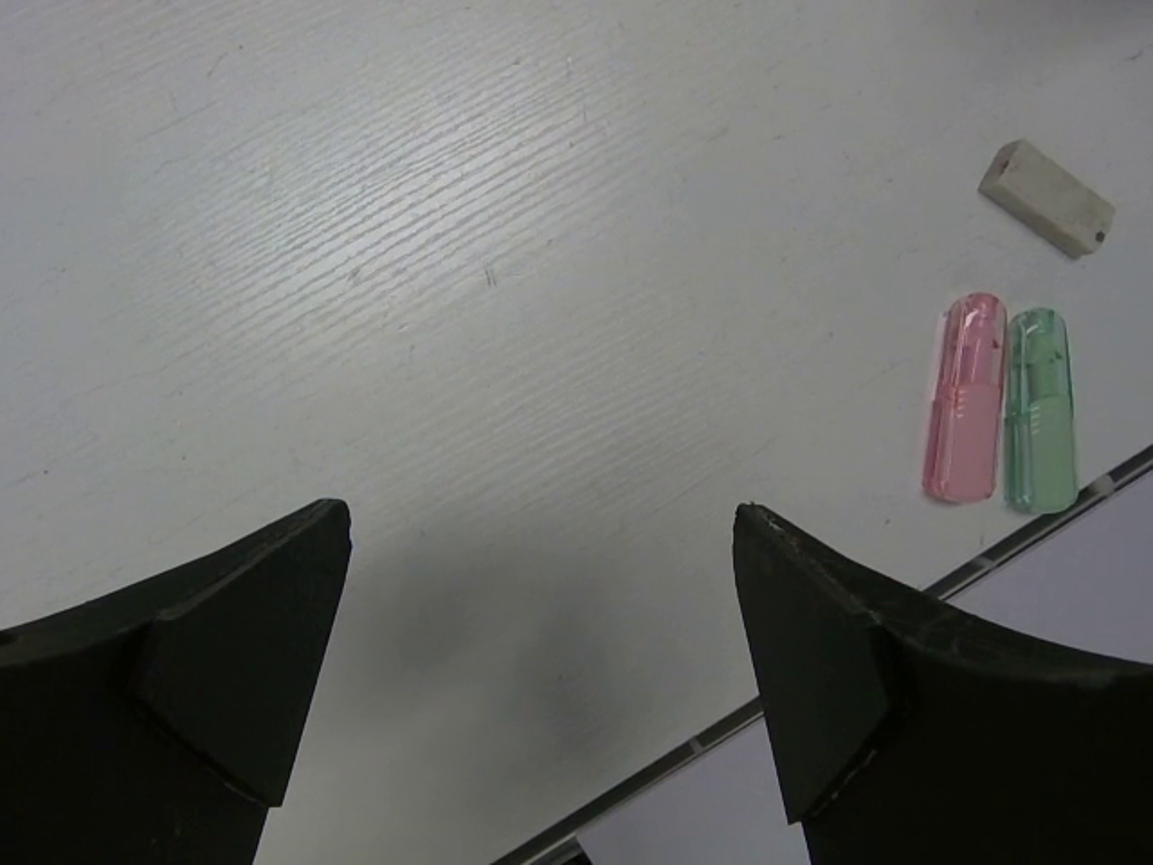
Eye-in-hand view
From the image, estimate how long the pink capsule eraser at (x=970, y=379) really is. 8.5cm
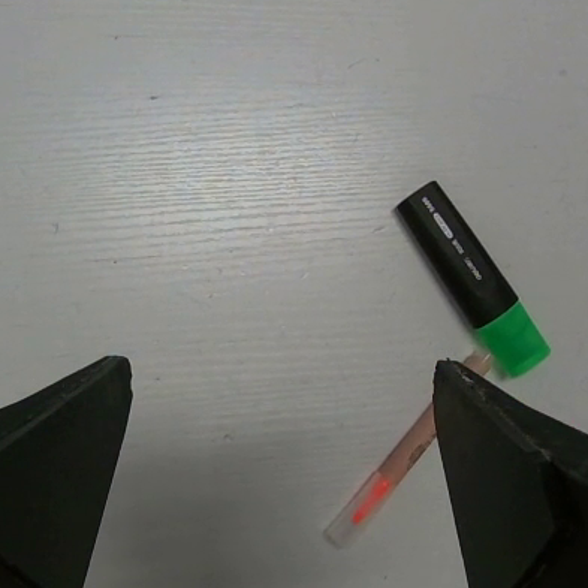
From the image, estimate how long the highlighter at (x=498, y=319) really is. 10.5cm
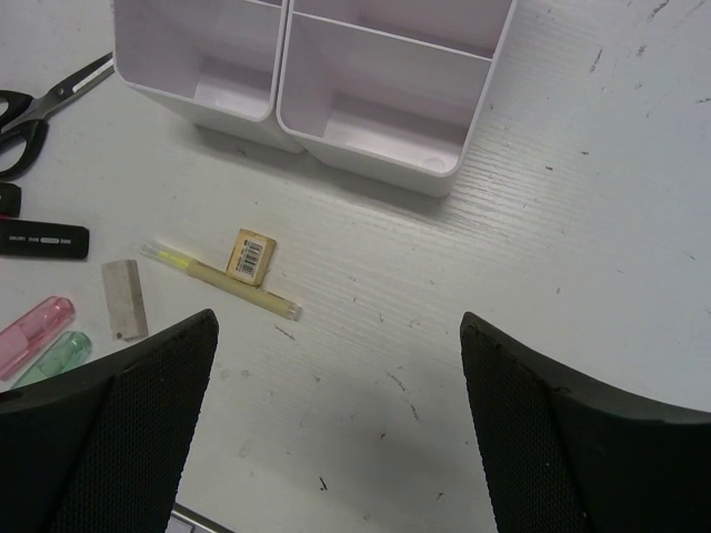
From the image, estimate how long the grey eraser at (x=122, y=282) really is. 5.5cm
